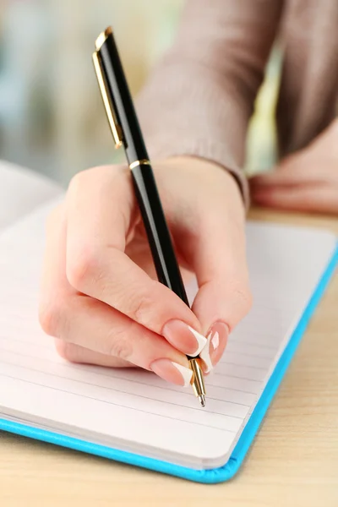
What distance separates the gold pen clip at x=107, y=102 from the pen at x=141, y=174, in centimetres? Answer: I'd say 3.2 centimetres.
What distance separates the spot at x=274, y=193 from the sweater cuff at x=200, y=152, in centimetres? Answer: I'd say 8.3 centimetres.
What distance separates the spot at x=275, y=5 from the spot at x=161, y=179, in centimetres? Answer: I'd say 23.4 centimetres.
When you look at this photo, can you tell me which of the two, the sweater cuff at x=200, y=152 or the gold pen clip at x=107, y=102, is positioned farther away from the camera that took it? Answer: The sweater cuff.
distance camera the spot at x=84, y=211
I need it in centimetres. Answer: The depth is 32.2 centimetres.
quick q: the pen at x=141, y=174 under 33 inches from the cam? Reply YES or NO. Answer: YES
